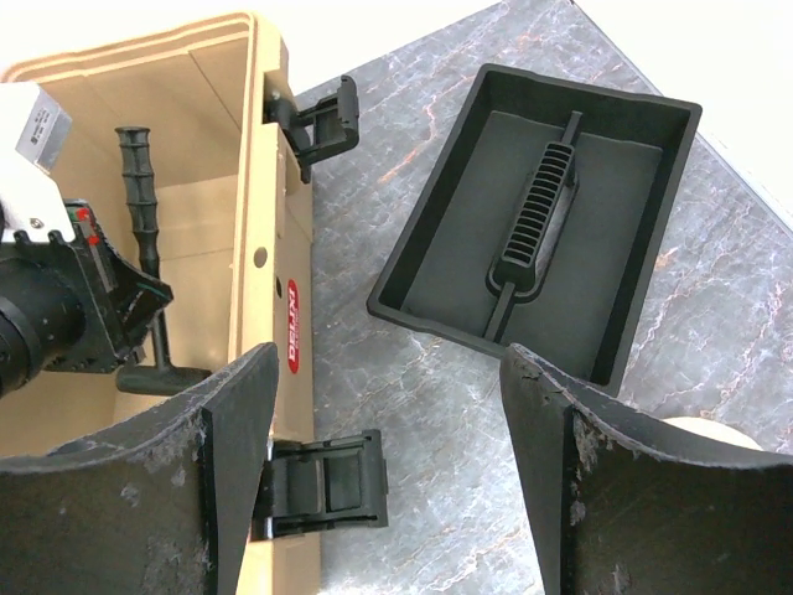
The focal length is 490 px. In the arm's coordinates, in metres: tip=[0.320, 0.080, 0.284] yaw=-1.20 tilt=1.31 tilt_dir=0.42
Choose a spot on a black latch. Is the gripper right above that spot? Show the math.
Black latch: pixel (320, 486)
Where the gripper would land: (456, 453)
Error right in the picture ≈ -0.070 m
Error up in the picture ≈ -0.030 m
Picture right, in the arm's axes = (cos(yaw), sin(yaw)) = (cos(-1.20), sin(-1.20)) = (0.362, -0.932)
Picture up, in the arm's axes = (-sin(yaw), cos(yaw)) = (0.932, 0.362)
Move = error right * picture right + error up * picture up = -0.070 * (0.362, -0.932) + (-0.030) * (0.932, 0.362) = (-0.053, 0.054) m
Target = tip + move = (0.320, 0.080) + (-0.053, 0.054) = (0.267, 0.134) m
Length of the move = sqrt((-0.053)^2 + 0.054^2) = 0.076 m
Lined up (within 0.02 m)? 0.076 >= 0.02, so no
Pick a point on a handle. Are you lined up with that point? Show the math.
Handle: pixel (136, 161)
Where the gripper would land: (456, 453)
Error right in the picture ≈ -0.198 m
Error up in the picture ≈ 0.183 m
Picture right, in the arm's axes = (cos(yaw), sin(yaw)) = (cos(-1.20), sin(-1.20)) = (0.362, -0.932)
Picture up, in the arm's axes = (-sin(yaw), cos(yaw)) = (0.932, 0.362)
Move = error right * picture right + error up * picture up = -0.198 * (0.362, -0.932) + 0.183 * (0.932, 0.362) = (0.099, 0.251) m
Target = tip + move = (0.320, 0.080) + (0.099, 0.251) = (0.419, 0.331) m
Length of the move = sqrt(0.099^2 + 0.251^2) = 0.270 m
Lined up (within 0.02 m)? 0.270 >= 0.02, so no
